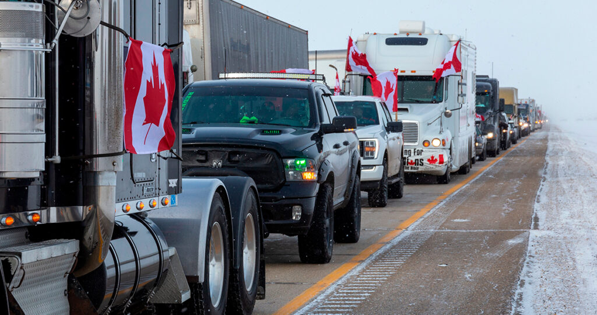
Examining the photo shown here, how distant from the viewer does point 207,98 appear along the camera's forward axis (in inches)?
390

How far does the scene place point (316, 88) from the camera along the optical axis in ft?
33.4

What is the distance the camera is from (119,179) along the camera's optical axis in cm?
461

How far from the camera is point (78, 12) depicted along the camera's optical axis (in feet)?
12.4

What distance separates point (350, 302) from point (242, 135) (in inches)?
86.8

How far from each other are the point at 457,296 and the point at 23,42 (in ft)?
16.2

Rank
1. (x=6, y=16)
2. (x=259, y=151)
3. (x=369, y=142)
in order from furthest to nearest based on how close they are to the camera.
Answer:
(x=369, y=142) → (x=259, y=151) → (x=6, y=16)

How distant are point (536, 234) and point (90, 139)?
8.79 meters

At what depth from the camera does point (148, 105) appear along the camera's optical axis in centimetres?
456

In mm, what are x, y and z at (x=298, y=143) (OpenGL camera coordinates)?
(3, 132, -8852)

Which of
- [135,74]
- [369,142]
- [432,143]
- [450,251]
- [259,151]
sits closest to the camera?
[135,74]

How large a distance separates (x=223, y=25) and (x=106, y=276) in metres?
17.2

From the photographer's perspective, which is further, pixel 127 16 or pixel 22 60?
pixel 127 16

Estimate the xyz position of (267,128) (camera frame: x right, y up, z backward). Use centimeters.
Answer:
(-31, 29, -920)

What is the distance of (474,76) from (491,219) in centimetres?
1254

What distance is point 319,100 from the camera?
10055 mm

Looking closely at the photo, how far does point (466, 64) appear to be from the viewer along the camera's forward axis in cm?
2269

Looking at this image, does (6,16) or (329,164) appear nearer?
(6,16)

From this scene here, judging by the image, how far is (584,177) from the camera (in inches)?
902

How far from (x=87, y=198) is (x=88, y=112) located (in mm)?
374

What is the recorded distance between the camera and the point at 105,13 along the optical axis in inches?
160

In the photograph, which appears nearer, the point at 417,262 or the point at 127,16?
the point at 127,16

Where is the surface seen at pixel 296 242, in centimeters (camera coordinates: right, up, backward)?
(-2, -104, -1120)
